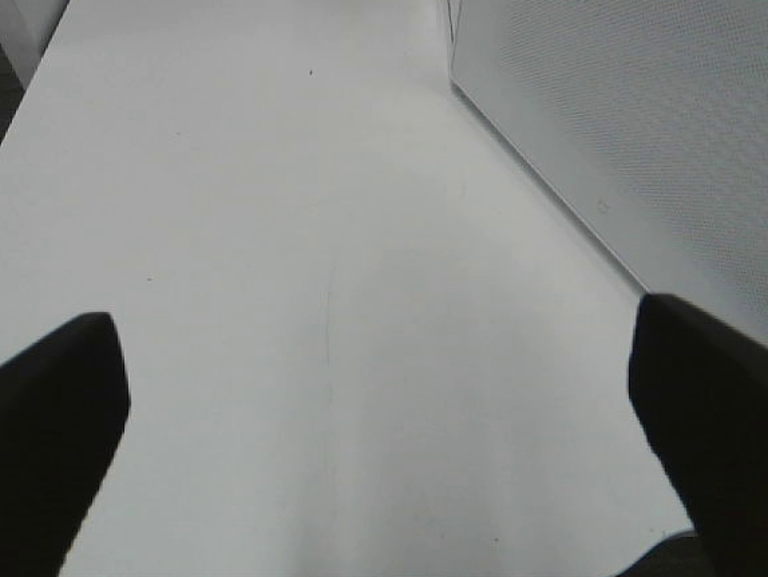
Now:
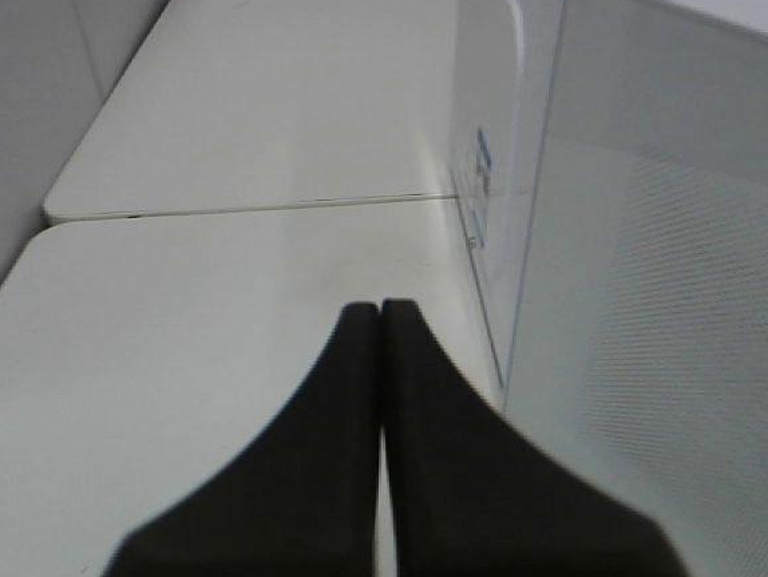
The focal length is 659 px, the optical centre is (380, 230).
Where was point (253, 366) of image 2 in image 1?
[277, 41]
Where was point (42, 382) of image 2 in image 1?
[122, 39]
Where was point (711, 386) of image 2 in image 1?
[562, 4]
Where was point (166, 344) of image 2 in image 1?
[211, 23]
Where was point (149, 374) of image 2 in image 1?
[200, 40]
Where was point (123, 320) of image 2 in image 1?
[176, 5]
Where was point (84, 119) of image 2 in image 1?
out of view
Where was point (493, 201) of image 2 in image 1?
out of view
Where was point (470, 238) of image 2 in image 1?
out of view
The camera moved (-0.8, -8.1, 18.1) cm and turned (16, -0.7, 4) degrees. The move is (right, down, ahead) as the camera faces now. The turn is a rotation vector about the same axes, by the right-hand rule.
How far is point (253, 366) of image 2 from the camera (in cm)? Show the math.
Match in image 1: (277, 41)
Lens distortion: small
With the camera's turn undone = (277, 41) rotated by (-16, 0.7, -4) degrees = (283, 237)
Shift in y = 237 − 366 = -129 px
Pixels from centre = 237 − 230 = 7 px
Depth = (focal length × move down − pixels from centre × move ahead) ÷ shift = (659 × (-8.1) − 7 × 18.1) ÷ (-129) = (-5337.9 − 126.7) ÷ (-129) = -5464.6 ÷ (-129) = 42.4 cm
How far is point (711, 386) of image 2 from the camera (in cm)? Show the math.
Match in image 1: (562, 4)
Lens distortion: small
With the camera's turn undone = (562, 4) rotated by (-16, 0.7, -4) degrees = (551, 184)
Shift in y = 184 − 386 = -202 px
Pixels from centre = 184 − 230 = -46 px
Depth = (focal length × move down − pixels from centre × move ahead) ÷ shift = (659 × (-8.1) − (-46) × 18.1) ÷ (-202) = (-5337.9 − (-832.6)) ÷ (-202) = -4505.3 ÷ (-202) = 22.3 cm
